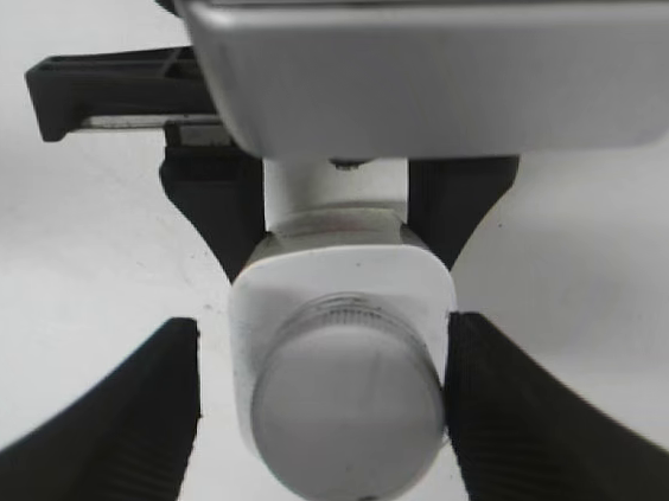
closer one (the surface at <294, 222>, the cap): the cap
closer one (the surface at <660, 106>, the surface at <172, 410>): the surface at <660, 106>
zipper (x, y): can't see any zipper
